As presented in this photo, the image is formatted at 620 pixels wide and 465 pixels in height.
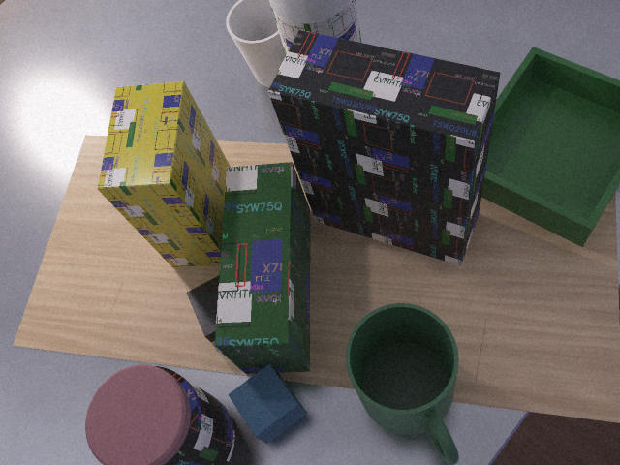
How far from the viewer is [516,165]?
2.075ft

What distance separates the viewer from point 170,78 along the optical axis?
75.8 centimetres

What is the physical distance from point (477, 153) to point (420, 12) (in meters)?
0.353

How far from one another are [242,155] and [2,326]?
300mm

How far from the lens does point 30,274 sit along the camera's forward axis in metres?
0.678

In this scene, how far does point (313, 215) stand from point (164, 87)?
0.189 meters

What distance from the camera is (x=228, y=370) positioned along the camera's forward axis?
23.52 inches

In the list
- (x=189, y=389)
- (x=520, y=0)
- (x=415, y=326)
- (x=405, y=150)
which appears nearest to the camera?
(x=405, y=150)

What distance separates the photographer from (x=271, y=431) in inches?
21.32

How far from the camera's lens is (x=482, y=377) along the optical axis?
55.7 cm

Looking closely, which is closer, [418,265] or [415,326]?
[415,326]

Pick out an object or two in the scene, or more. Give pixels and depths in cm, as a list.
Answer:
- tray (555,145): 63.4 cm

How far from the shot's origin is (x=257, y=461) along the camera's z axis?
560 millimetres

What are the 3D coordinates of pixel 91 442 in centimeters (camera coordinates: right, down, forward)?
(-15.5, 14.9, 46.1)

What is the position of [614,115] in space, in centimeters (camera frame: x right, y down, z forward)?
(29.9, -11.5, 63.7)

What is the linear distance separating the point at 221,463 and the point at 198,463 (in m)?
0.050

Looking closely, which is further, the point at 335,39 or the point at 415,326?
the point at 415,326

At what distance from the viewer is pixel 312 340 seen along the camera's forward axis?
23.47 inches
